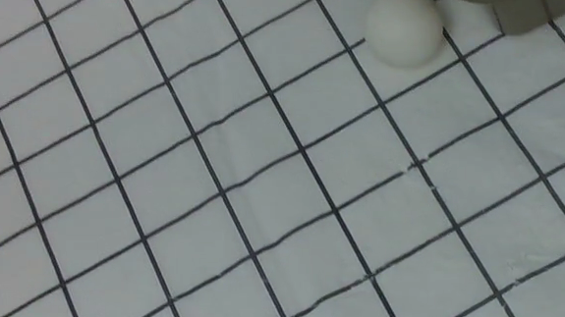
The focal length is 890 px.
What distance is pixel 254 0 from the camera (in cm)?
50.7

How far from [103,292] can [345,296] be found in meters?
0.126

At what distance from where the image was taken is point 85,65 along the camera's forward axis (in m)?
0.520

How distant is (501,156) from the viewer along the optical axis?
1.395 ft

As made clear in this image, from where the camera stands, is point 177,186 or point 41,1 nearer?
point 177,186

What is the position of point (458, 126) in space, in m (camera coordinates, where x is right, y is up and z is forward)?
(0.088, 0.016, 0.439)

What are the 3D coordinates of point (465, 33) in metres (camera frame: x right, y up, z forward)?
(0.095, 0.065, 0.460)

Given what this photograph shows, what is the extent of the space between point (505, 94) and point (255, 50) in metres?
0.139

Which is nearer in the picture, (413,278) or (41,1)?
(413,278)

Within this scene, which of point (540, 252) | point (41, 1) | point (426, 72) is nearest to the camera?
point (540, 252)

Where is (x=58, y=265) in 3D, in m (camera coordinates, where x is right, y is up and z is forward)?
(-0.116, -0.056, 0.470)

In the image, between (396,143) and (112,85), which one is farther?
(112,85)

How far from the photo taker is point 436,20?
446 millimetres

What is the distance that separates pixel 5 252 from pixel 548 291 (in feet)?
0.925

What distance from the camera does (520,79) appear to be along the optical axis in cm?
44.0

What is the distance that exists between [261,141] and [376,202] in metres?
0.073

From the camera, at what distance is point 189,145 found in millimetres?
479

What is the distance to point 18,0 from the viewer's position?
0.554m

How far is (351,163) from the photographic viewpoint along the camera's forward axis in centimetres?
44.7

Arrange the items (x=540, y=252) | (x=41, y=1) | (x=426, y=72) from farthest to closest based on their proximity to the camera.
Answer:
(x=41, y=1) → (x=426, y=72) → (x=540, y=252)

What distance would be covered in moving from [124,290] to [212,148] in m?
0.087

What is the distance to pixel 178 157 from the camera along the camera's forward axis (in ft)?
1.568

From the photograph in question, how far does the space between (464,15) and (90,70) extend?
8.29 inches
